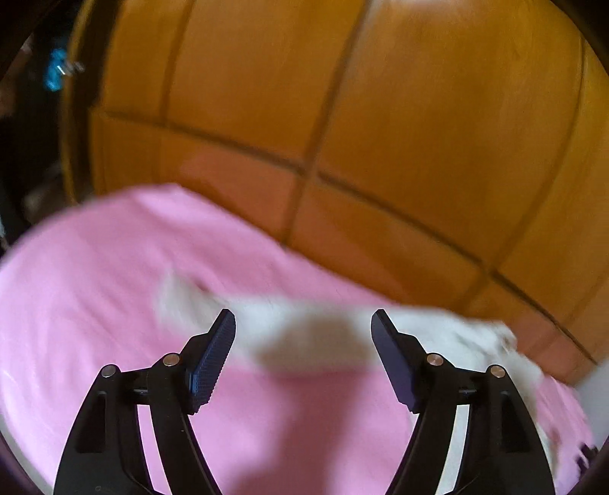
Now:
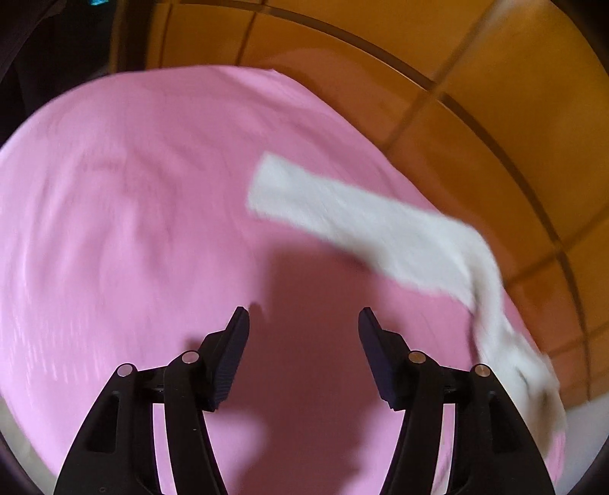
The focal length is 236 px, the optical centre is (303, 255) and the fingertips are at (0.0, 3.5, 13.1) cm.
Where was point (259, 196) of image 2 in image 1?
[161, 327]
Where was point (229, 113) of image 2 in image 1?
[140, 250]
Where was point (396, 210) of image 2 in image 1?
[286, 308]
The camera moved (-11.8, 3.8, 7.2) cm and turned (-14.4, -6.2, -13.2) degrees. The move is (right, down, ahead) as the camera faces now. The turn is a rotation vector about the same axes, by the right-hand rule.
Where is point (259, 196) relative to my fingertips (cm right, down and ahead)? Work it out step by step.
Same point in image 1: (161, 327)
Lens distortion: too large to triangulate
Estimated depth ≈ 20.0 cm
Right of the camera ≈ -3.9 cm
Down from the camera ≈ -5.1 cm
Offset = (right, down, depth) - fingertips = (-3.9, -5.1, 20.0) - (0.0, 3.5, 13.1) = (-3.9, -8.6, 6.9) cm
Between the fingers? no
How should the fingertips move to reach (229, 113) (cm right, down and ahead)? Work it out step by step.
Same point in image 1: (140, 250)
Lens distortion: too large to triangulate
Estimated depth ≈ 25.4 cm
Right of the camera ≈ -9.6 cm
Down from the camera ≈ -18.3 cm
Offset = (right, down, depth) - fingertips = (-9.6, -18.3, 25.4) - (0.0, 3.5, 13.1) = (-9.6, -21.8, 12.3) cm
Between the fingers? no
